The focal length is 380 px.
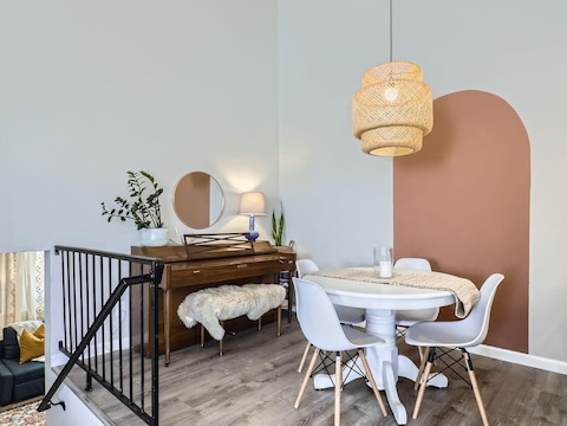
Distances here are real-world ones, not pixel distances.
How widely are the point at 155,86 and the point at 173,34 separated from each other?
1.95ft

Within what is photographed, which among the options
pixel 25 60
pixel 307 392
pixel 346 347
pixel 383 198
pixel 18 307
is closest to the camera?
pixel 346 347

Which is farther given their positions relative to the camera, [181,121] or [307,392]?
[181,121]

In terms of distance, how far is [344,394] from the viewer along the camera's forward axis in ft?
7.93

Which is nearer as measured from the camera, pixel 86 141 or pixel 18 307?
pixel 86 141

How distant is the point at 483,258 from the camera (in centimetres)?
306

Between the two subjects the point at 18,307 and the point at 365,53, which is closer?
the point at 365,53

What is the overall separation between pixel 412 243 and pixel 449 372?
46.1 inches

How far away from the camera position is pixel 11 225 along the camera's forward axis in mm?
2852

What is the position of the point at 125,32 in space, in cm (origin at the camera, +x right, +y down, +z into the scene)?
(-142, -163, 348)

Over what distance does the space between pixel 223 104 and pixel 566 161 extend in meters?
3.25

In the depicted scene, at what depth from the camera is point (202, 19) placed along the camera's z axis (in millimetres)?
4055

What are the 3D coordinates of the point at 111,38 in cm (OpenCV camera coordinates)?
(-151, -153, 339)

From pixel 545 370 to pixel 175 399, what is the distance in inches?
105

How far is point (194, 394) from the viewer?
2.49 metres

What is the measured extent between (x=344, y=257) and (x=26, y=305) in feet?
16.3

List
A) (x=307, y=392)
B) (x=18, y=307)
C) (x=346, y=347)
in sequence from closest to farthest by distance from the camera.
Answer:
(x=346, y=347)
(x=307, y=392)
(x=18, y=307)

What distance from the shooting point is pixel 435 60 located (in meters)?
3.34

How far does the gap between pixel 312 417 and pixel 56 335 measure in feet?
7.42

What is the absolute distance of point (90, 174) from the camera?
3257 mm

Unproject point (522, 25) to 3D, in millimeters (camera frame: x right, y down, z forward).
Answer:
(1858, -1450, 2874)

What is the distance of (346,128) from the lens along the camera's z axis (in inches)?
159

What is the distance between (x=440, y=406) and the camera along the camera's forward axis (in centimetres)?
223
